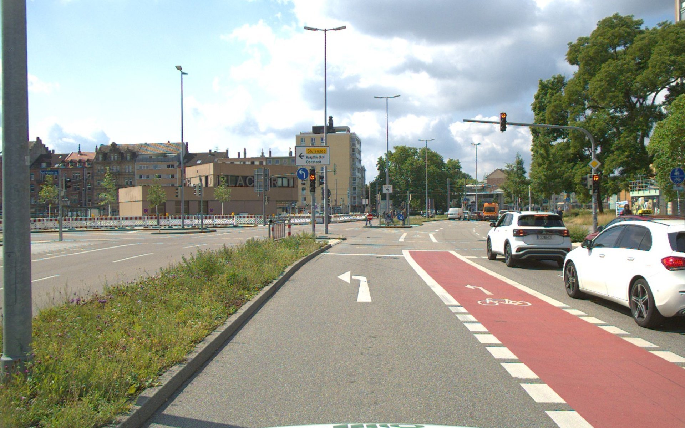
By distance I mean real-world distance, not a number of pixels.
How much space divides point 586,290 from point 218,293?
6.47 meters

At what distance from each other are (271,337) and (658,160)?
24.9 meters

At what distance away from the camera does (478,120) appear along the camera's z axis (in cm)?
2721

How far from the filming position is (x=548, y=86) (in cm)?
6688

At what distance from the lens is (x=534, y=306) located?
955 cm

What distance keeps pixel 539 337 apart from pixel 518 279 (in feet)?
20.9

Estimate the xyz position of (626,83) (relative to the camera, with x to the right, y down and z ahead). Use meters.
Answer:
(25.92, -11.26, 53.61)

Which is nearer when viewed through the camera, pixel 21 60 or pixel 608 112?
pixel 21 60

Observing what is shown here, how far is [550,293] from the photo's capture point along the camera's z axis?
1104cm

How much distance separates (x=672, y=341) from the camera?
22.8 feet

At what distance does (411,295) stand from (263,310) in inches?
122

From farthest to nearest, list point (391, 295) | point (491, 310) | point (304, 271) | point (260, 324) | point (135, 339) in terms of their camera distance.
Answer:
1. point (304, 271)
2. point (391, 295)
3. point (491, 310)
4. point (260, 324)
5. point (135, 339)

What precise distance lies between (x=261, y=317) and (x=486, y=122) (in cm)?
2127

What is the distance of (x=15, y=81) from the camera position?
4539 millimetres

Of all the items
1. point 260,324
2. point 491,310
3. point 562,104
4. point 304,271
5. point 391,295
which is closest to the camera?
point 260,324

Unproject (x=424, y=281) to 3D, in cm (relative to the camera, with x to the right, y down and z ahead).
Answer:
(167, 148, 1265)

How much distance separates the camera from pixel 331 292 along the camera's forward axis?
10852 millimetres

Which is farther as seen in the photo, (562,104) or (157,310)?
(562,104)

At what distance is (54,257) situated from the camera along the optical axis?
19.7 meters

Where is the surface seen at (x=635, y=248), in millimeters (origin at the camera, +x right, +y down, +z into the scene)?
(4247, 538, 8504)

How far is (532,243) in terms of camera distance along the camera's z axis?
16022mm

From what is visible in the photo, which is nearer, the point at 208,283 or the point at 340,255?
the point at 208,283

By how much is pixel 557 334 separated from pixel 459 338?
127cm
